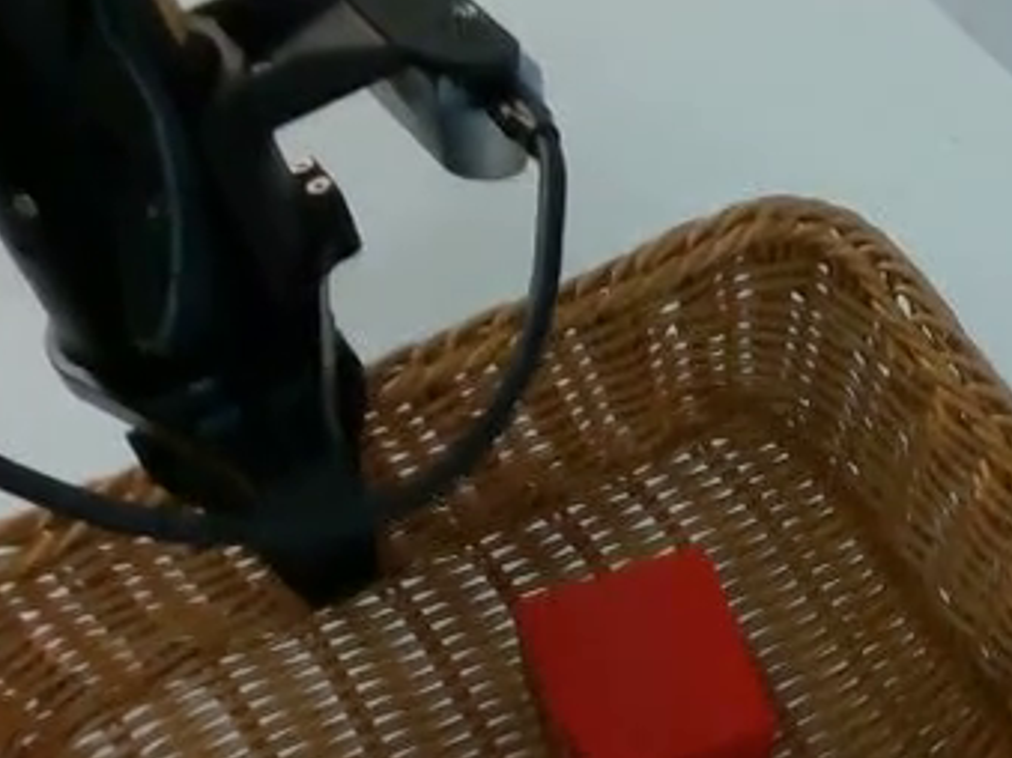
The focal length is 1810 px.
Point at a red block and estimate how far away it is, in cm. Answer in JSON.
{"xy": [655, 702], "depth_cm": 49.3}
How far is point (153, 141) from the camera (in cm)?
34.2
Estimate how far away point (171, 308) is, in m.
0.368
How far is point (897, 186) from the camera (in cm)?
68.0
